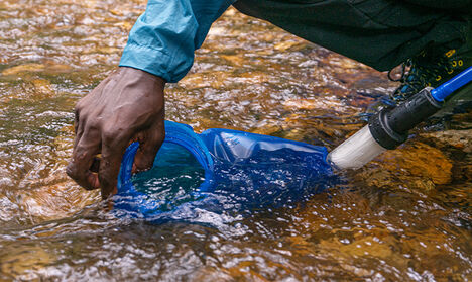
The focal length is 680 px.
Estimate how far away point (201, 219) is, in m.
0.770
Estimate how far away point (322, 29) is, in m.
0.923
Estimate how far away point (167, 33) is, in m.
0.746
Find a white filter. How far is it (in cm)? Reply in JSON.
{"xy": [356, 151], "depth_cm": 84.2}
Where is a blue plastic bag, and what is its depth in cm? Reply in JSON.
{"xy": [221, 174], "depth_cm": 85.8}
